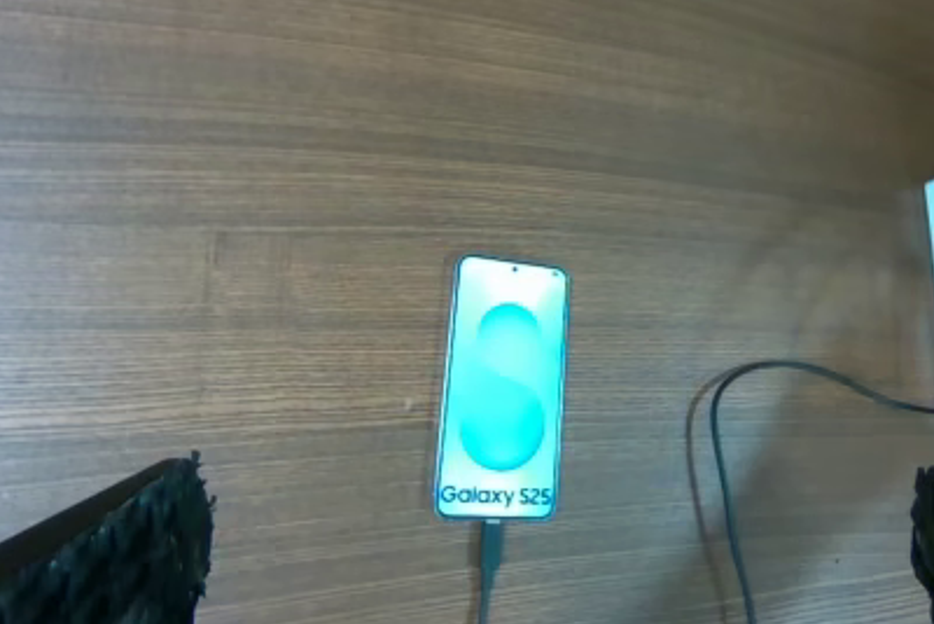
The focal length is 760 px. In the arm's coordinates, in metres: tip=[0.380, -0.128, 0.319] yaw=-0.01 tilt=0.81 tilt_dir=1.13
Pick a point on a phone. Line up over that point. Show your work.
Phone: pixel (510, 304)
Spot straight below the gripper: (309, 452)
Offset right in the picture ≈ 0.104 m
Offset up in the picture ≈ 0.085 m
Picture right, in the arm's axes = (cos(yaw), sin(yaw)) = (cos(-0.01), sin(-0.01)) = (1.000, -0.010)
Picture up, in the arm's axes = (-sin(yaw), cos(yaw)) = (0.010, 1.000)
Move = offset right × picture right + offset up × picture up = 0.104 × (1.000, -0.010) + 0.085 × (0.010, 1.000) = (0.105, 0.084) m
Goal = tip + move = (0.380, -0.128) + (0.105, 0.084) = (0.485, -0.044) m
Length of the move = √(0.105² + 0.084²) = 0.134 m
Lined up already (within 0.02 m)? 0.134 ≥ 0.02, so no
